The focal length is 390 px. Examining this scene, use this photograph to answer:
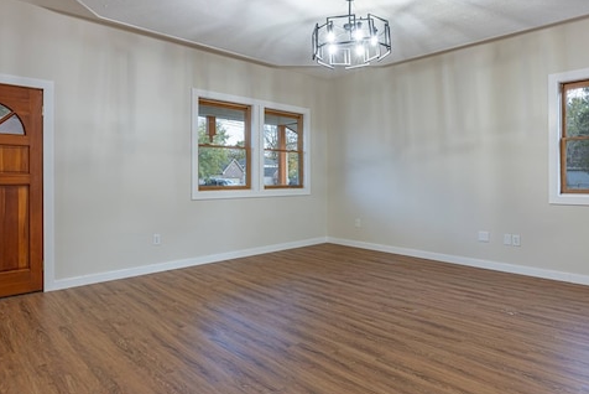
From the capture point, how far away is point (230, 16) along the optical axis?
3666 millimetres

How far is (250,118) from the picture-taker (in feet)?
18.5

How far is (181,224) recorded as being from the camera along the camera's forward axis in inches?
195

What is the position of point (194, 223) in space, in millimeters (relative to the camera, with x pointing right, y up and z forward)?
(-1282, -337, 5079)

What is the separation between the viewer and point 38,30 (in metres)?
3.85

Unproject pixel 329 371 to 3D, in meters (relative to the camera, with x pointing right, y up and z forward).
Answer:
(0.21, -1.02, 2.32)

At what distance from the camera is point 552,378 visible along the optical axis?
7.12 feet

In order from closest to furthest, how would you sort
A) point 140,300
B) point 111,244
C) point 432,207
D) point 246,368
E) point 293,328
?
1. point 246,368
2. point 293,328
3. point 140,300
4. point 111,244
5. point 432,207

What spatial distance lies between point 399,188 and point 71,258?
4.19 meters

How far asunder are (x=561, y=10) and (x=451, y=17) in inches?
38.8

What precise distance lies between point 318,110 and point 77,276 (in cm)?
421

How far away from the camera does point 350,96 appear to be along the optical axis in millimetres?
6238

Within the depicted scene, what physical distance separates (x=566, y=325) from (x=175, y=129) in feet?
14.5

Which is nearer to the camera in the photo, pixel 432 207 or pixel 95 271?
pixel 95 271

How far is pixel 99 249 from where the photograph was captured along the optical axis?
4.32 metres

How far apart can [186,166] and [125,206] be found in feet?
2.88

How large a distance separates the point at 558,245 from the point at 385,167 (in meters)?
2.41

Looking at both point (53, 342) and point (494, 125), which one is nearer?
point (53, 342)

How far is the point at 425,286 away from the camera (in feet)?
13.2

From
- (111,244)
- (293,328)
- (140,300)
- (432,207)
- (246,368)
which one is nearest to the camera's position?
(246,368)

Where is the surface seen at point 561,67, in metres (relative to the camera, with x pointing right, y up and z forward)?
(2.88, 1.40, 4.06)

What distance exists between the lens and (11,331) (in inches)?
117

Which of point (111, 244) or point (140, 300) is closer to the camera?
point (140, 300)
